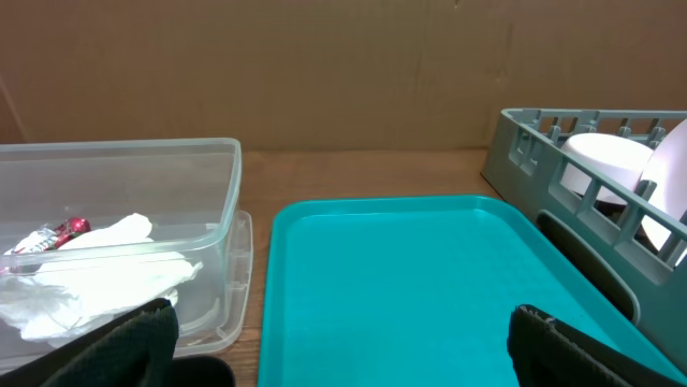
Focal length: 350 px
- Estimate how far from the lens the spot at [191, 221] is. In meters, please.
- It's 0.410 meters away.
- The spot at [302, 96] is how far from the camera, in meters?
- About 0.575 meters.
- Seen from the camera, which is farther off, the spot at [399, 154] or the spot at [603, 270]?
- The spot at [399, 154], I'd say.
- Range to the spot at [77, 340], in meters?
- About 0.068 meters.
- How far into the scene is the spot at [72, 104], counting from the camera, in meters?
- Maybe 0.551 meters.
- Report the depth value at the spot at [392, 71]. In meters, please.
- Roughly 0.568 meters from the viewpoint.
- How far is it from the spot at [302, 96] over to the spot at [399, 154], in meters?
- Looks like 0.196 meters.
